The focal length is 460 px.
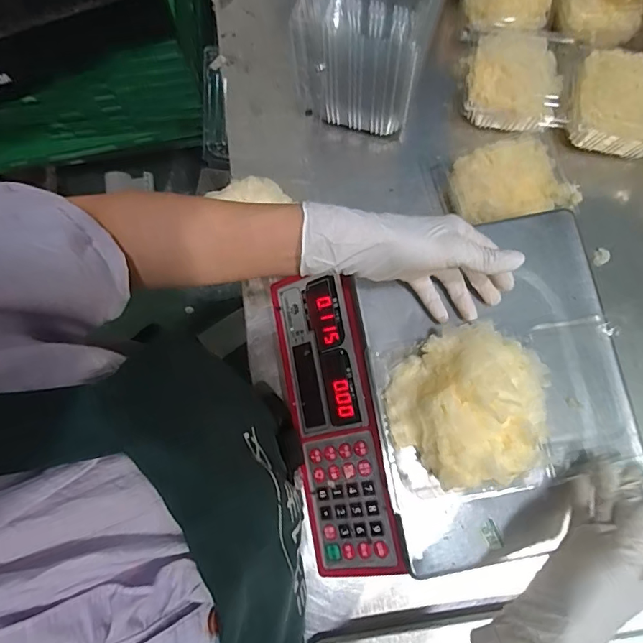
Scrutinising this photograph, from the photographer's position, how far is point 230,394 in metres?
0.351

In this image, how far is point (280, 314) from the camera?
1.635 ft

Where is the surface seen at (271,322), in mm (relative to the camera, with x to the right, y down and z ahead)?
(-56, 2, 536)

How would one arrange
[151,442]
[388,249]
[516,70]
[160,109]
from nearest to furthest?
[151,442]
[388,249]
[516,70]
[160,109]

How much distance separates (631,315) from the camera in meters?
0.514

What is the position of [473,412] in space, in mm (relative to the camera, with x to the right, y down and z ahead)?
(112, 67, 333)

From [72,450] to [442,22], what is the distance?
2.194 ft

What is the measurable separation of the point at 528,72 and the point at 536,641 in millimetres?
546

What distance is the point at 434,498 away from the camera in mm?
380

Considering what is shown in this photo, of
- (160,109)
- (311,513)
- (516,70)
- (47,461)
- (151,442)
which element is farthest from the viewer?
(160,109)

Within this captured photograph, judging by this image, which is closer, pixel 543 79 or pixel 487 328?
pixel 487 328

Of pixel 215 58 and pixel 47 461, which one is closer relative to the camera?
pixel 47 461

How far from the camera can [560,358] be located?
0.401 metres

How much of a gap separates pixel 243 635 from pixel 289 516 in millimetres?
104

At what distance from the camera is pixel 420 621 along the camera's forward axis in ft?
1.445

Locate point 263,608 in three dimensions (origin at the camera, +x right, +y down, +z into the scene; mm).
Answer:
(-32, 163, 263)

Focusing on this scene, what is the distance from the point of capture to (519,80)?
0.515 m

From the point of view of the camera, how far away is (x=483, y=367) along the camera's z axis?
32.6 cm

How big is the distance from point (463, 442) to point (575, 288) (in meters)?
0.194

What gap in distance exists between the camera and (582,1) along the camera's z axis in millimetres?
534

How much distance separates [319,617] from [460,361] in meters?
0.311

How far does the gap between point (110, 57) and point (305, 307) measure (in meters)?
0.610

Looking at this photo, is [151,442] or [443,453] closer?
[151,442]
